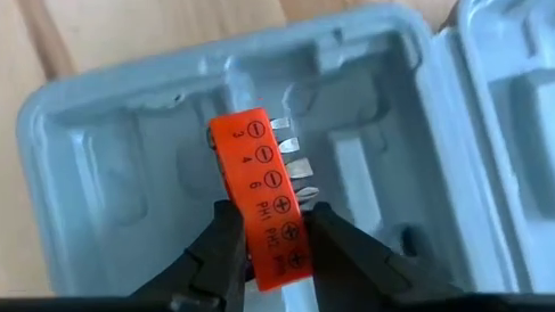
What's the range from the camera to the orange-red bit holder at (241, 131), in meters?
0.101 m

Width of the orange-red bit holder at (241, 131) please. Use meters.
0.015 m

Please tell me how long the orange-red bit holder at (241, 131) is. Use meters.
0.047 m

